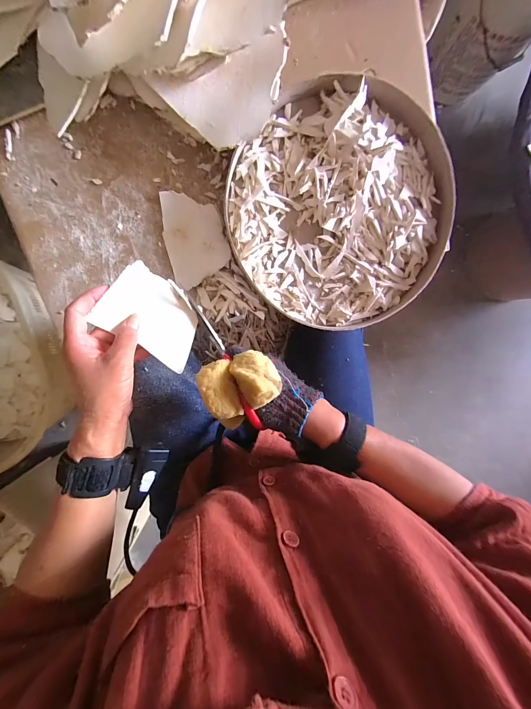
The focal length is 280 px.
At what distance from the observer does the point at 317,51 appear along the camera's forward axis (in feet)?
1.199

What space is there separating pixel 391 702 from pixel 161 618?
0.128 meters

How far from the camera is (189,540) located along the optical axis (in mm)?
207

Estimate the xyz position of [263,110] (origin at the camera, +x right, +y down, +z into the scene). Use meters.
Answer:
(-0.002, -0.264, 0.305)

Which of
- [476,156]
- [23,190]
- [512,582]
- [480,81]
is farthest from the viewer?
[476,156]

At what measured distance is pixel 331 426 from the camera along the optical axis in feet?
0.967

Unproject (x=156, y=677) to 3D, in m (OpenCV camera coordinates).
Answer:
(-0.058, 0.172, 0.150)

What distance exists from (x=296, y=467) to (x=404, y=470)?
0.106 m

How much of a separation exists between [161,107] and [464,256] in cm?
99.5

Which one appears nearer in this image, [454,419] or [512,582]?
[512,582]

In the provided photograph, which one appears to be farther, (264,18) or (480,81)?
(480,81)

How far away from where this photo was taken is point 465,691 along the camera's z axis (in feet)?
0.426

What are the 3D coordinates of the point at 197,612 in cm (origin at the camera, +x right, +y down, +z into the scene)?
(-4.1, 15.4, 16.9)

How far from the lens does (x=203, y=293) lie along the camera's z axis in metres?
0.401

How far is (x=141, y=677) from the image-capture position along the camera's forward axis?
151 mm

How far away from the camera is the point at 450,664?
0.451 feet

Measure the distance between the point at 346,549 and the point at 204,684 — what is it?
4.21 inches

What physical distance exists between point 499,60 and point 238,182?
0.909 metres

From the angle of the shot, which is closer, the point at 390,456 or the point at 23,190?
the point at 390,456

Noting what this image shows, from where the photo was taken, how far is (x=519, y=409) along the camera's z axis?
0.920 m

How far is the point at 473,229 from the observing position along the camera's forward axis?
910 mm

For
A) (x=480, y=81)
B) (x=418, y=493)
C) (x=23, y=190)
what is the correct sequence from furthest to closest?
(x=480, y=81)
(x=23, y=190)
(x=418, y=493)

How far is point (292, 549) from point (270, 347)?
0.383 m
